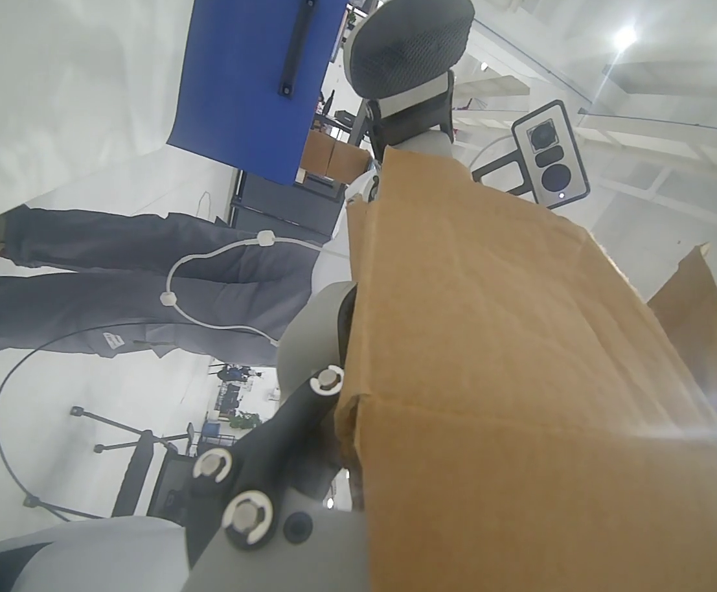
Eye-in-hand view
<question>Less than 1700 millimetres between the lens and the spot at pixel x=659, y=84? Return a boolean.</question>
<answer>false</answer>
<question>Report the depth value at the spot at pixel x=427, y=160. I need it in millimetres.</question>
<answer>Around 138 millimetres.</answer>
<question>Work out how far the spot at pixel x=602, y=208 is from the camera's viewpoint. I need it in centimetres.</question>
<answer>It's 518.5 centimetres away.</answer>
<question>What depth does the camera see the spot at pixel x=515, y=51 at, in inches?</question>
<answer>Roughly 181.9 inches.</answer>
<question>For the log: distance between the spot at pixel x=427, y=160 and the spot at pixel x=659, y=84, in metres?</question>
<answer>Estimated: 6.239 metres.</answer>
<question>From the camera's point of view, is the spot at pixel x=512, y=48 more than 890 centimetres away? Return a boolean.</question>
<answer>false</answer>
